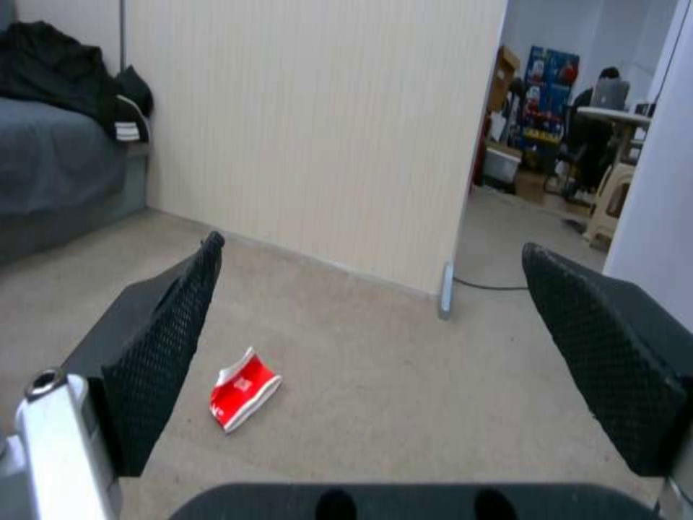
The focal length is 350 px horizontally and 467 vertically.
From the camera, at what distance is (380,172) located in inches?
50.09

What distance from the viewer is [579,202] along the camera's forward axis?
4531 millimetres

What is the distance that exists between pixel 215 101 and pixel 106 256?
548mm

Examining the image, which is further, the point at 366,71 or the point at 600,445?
the point at 366,71

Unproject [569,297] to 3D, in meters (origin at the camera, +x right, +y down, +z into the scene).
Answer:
(0.060, 0.007, 0.098)

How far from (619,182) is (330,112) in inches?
87.87

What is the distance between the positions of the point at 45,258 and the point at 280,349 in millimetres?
733

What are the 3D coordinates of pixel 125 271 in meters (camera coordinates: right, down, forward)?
(-0.665, 0.022, 1.045)

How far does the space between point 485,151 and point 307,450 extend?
365.5cm

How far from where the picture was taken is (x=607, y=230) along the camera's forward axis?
8.143ft

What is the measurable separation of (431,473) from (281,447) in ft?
0.939

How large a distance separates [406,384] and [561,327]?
81.1 centimetres

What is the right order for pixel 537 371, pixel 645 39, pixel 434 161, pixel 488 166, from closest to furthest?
pixel 537 371
pixel 434 161
pixel 488 166
pixel 645 39

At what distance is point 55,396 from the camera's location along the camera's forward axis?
0.222ft

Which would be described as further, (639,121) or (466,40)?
(639,121)

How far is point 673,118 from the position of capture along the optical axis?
0.984 m

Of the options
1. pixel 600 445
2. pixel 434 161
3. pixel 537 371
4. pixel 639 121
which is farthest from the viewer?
pixel 639 121

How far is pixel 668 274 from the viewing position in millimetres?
1090

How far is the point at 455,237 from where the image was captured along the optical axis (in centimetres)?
128.2

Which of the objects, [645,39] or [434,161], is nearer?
[434,161]

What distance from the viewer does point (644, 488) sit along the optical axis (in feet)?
2.463

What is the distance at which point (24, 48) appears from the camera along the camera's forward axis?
1197mm

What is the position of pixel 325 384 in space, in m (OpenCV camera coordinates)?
(-0.056, 0.213, 0.821)
